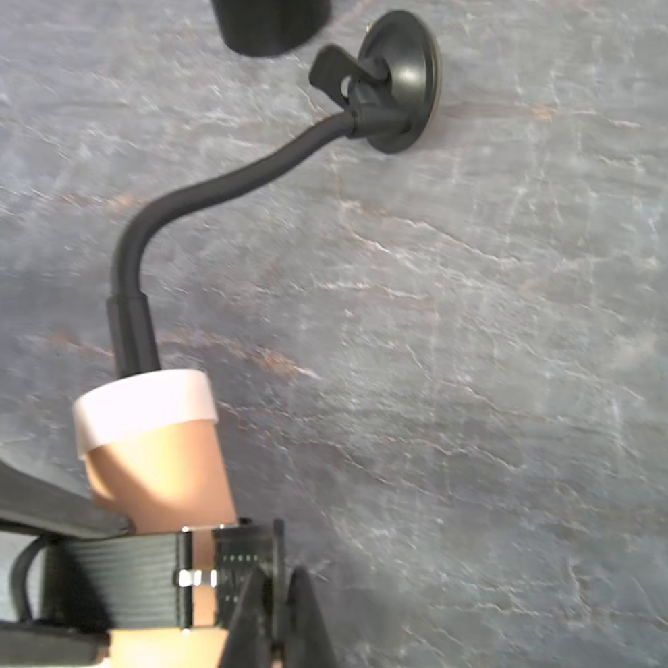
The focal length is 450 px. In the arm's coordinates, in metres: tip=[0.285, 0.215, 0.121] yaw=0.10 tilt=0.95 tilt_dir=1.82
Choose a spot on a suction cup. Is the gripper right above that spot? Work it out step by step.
Suction cup: pixel (401, 47)
Where the gripper would land: (330, 597)
Gap right in the image ~ 0.059 m
Gap up in the image ~ 0.254 m
Image right, in the arm's axes = (cos(yaw), sin(yaw)) = (cos(0.10), sin(0.10)) = (0.995, 0.100)
Image up, in the arm's axes = (-sin(yaw), cos(yaw)) = (-0.100, 0.995)
Move = gap right * image right + gap up * image up = 0.059 * (0.995, 0.100) + 0.254 * (-0.100, 0.995) = (0.033, 0.259) m
Goal = tip + move = (0.285, 0.215) + (0.033, 0.259) = (0.318, 0.474) m
Distance to move = sqrt(0.033**2 + 0.259**2) = 0.261 m
Lined up (within 0.02 m)? 0.261 >= 0.02, so no
